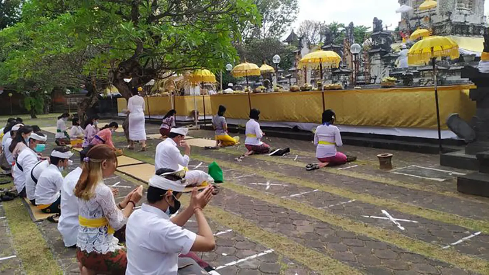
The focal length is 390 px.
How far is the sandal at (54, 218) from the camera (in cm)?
556.6
